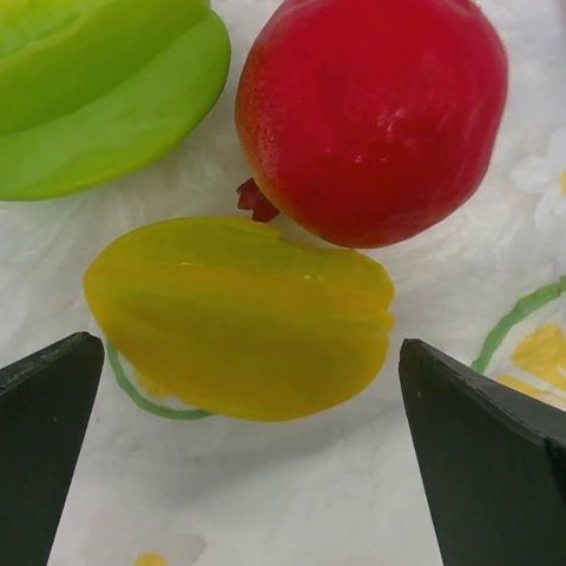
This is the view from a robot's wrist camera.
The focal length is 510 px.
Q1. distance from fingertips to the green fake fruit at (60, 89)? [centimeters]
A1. Around 8.7 cm.

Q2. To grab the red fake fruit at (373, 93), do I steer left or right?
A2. Right.

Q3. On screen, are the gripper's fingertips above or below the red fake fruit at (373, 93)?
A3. Below.

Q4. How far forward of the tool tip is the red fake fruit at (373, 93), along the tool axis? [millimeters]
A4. Around 22 mm.

